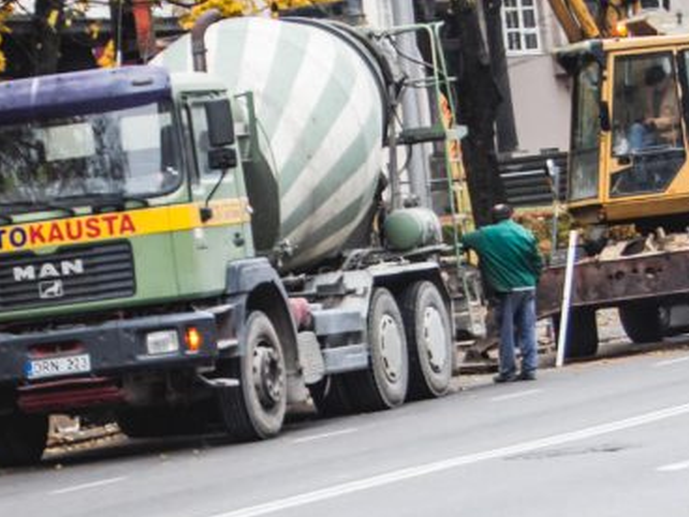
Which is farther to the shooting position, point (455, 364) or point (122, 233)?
point (455, 364)

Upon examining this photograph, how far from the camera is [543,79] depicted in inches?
2094

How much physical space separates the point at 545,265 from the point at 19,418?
27.7 feet

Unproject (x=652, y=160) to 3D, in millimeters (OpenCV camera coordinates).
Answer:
(3242, -1034, 26171)

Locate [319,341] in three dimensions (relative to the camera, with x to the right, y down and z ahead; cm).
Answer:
(-22, 71, 2146)

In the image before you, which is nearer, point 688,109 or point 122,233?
point 122,233

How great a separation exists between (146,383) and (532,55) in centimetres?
3485

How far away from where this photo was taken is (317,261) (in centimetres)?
2252

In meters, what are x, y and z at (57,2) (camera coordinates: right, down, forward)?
(-2.72, -2.42, 23.75)

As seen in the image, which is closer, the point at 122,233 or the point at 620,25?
the point at 122,233

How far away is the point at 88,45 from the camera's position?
38.9 metres

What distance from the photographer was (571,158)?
88.1ft

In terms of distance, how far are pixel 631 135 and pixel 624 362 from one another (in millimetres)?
2567

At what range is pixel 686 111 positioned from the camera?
1031 inches

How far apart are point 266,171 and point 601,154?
6.31 metres

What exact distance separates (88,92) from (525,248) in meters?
6.05

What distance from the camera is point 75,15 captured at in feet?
80.5

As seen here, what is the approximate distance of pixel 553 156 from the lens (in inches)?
1664

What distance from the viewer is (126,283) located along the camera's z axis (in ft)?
62.7

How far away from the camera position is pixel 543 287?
84.8 feet

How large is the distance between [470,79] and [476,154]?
1.50 metres
